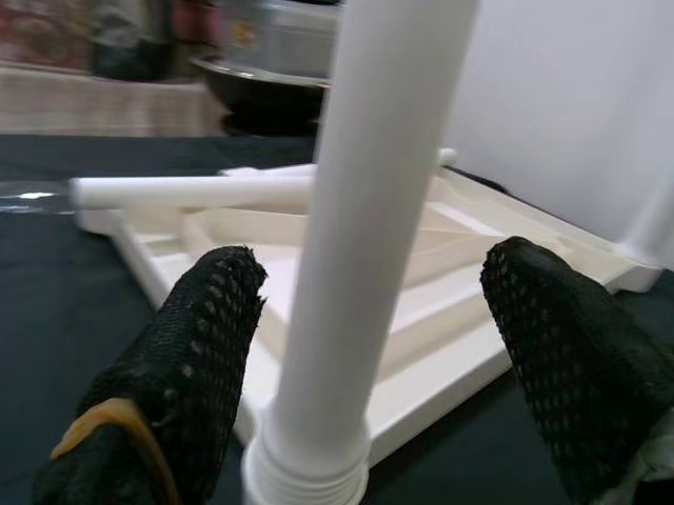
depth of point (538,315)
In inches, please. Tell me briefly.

Point (538,315) appears at a camera distance of 2.9 in.

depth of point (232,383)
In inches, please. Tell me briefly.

Point (232,383) appears at a camera distance of 2.9 in.

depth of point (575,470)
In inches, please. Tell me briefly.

Point (575,470) appears at a camera distance of 2.5 in.

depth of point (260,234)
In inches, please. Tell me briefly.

Point (260,234) appears at a camera distance of 13.2 in.

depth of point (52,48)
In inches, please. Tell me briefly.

Point (52,48) appears at a camera distance of 34.1 in.

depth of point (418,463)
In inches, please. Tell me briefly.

Point (418,463) appears at a camera distance of 7.5 in.

